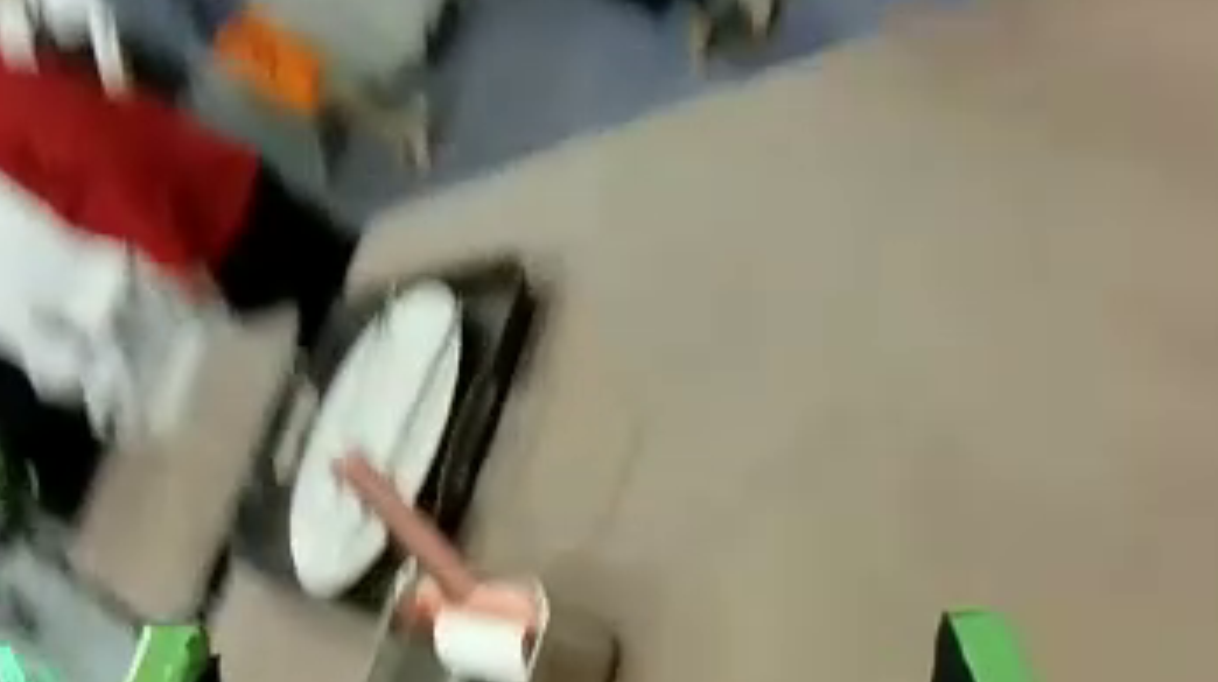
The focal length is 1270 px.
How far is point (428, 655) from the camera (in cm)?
75.6
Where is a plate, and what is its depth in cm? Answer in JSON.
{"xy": [393, 393], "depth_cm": 99.9}
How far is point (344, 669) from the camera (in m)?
0.889
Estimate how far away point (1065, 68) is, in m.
0.559
